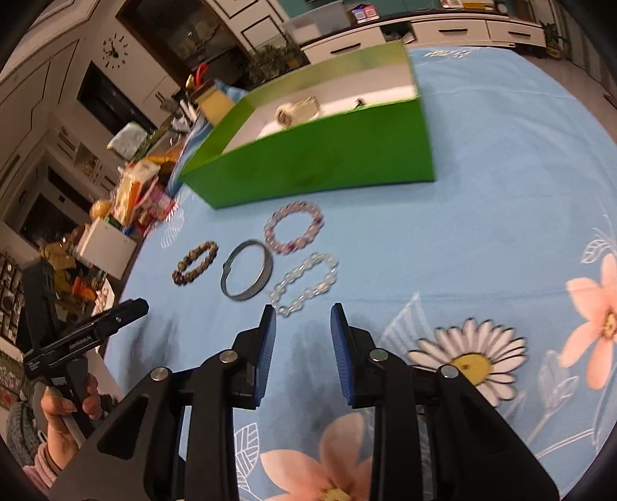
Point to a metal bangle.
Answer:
(247, 274)

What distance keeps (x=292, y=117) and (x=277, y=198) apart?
0.134 m

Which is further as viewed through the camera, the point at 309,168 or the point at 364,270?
the point at 309,168

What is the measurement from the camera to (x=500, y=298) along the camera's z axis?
0.102m

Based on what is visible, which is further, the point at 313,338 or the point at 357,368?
the point at 313,338

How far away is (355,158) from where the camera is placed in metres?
0.171

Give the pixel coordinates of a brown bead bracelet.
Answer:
(195,263)

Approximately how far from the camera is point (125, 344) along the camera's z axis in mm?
276

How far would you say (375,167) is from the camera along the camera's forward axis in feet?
0.565

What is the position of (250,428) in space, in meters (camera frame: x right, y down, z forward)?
(-0.040, 0.129, 0.133)

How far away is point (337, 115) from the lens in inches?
5.53

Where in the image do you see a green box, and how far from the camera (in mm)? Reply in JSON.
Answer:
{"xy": [320, 162], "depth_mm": 185}

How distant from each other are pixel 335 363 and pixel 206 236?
226 mm

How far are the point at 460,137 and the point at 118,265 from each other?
0.639m

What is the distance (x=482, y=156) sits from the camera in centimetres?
15.0

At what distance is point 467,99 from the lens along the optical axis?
190 millimetres

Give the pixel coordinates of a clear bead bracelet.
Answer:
(307,283)

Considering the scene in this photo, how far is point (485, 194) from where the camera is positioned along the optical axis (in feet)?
0.447

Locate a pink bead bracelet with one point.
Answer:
(294,227)

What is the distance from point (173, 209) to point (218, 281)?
27.0 centimetres

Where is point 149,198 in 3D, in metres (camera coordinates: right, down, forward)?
(-0.297, -0.100, 0.374)

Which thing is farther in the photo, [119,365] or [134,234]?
[134,234]
